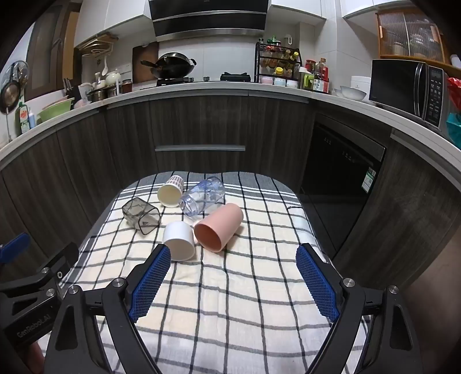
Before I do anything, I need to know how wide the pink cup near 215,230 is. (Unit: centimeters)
~6.7 centimeters
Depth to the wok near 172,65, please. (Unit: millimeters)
~895 millimeters
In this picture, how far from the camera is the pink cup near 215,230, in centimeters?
~33.8 centimeters
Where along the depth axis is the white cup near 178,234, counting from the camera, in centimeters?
~32.8 centimeters
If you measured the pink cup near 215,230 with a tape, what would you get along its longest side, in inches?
~4.8 inches
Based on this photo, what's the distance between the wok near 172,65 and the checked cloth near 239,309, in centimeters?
~132.0 centimeters
